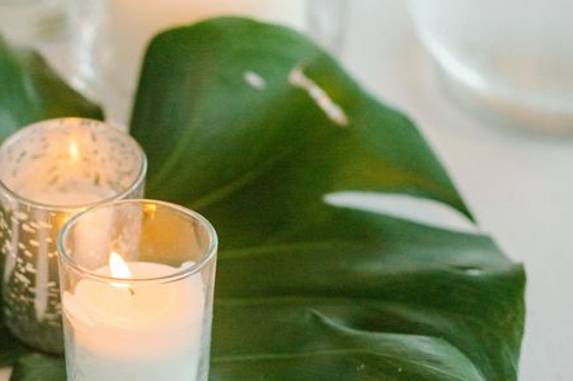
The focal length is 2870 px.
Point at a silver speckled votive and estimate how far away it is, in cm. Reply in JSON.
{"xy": [45, 204], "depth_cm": 83.9}
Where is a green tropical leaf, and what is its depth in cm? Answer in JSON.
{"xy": [268, 337], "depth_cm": 85.5}
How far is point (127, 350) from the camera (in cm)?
80.6
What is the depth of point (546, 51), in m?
0.97
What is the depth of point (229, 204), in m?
0.91
